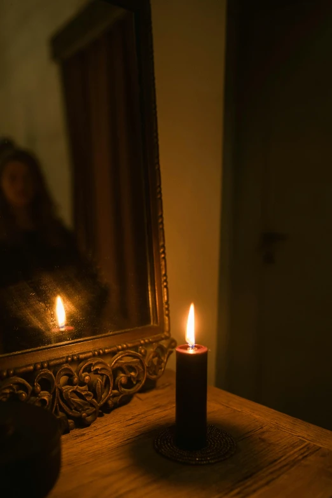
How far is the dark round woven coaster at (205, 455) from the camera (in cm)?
65.0
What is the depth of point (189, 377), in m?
0.646
